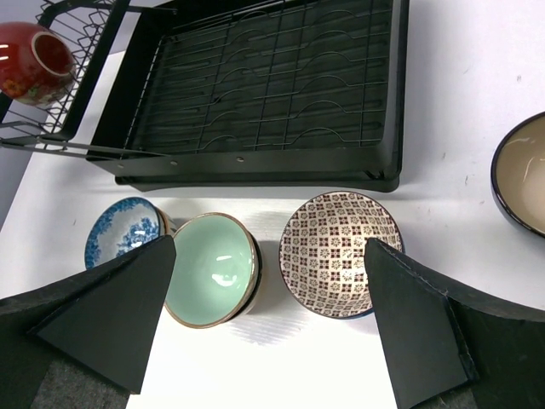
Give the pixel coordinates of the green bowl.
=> (x=212, y=268)
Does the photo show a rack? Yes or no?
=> yes
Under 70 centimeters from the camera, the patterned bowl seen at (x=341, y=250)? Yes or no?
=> yes
